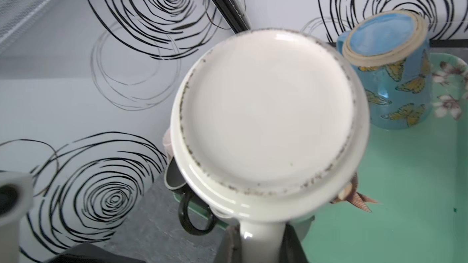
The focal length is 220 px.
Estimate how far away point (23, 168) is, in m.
0.439
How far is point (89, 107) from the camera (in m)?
0.492
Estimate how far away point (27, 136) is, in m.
0.435
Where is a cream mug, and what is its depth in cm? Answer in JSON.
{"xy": [270, 128], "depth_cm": 8.0}
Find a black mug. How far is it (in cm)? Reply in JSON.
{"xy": [177, 184], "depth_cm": 31.6}
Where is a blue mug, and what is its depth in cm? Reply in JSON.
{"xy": [385, 47], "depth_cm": 23.0}
